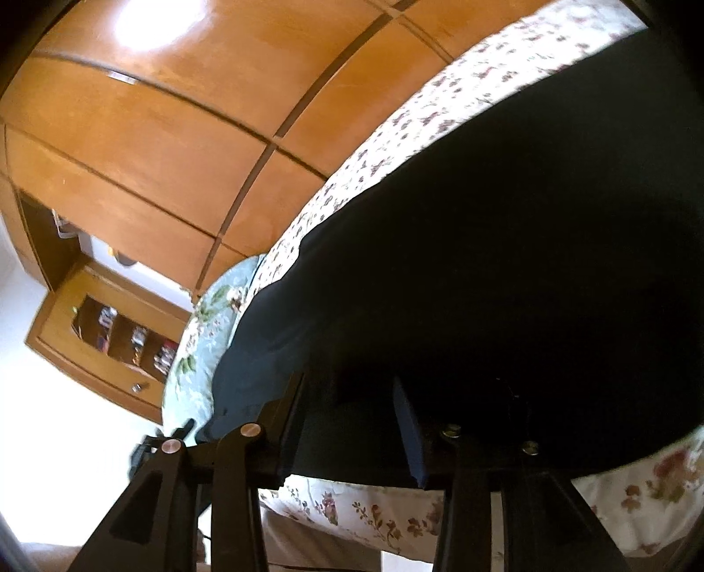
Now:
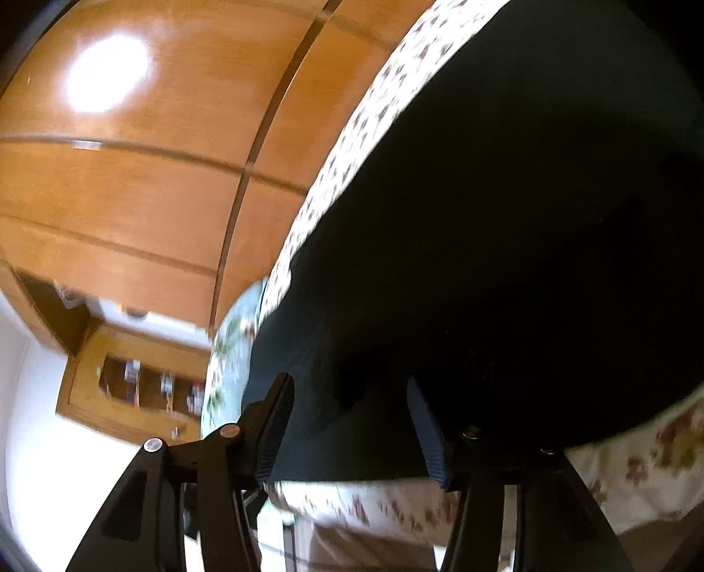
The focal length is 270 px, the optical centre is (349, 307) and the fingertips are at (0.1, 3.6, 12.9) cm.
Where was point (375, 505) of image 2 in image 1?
[351, 507]
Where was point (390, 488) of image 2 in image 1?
[372, 490]
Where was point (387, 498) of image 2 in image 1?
[367, 500]
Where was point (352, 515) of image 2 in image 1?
[318, 512]
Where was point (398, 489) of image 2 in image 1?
[384, 492]
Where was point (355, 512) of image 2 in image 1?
[324, 510]
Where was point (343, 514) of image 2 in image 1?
[308, 508]
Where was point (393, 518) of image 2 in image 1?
[369, 522]
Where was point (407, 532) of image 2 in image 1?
[381, 539]
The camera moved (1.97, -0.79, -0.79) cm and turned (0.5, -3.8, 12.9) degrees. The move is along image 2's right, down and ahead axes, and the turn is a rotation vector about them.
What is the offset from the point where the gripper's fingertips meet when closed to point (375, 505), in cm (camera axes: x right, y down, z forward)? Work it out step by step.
Match in image 1: (351, 507)
Lens distortion: too large to triangulate
Depth by eye ~ 13.5 cm
Right of the camera ~ 1.7 cm
Down from the camera ~ 12.4 cm
Offset = (right, down, depth) - fingertips = (1.7, 12.4, 13.5) - (0.1, 3.6, 12.9) = (1.6, 8.8, 0.6) cm
If I closed now, would that point be between the fingertips? no
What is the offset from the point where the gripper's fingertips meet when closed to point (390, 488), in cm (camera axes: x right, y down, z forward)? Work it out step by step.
Match in image 1: (372, 490)
Lens distortion: too large to triangulate
Depth by eye ~ 12.7 cm
Right of the camera ~ 2.3 cm
Down from the camera ~ 10.3 cm
Offset = (right, down, depth) - fingertips = (2.3, 10.3, 12.7) - (0.1, 3.6, 12.9) = (2.2, 6.7, -0.2) cm
If I closed now, would that point be between the fingertips? no
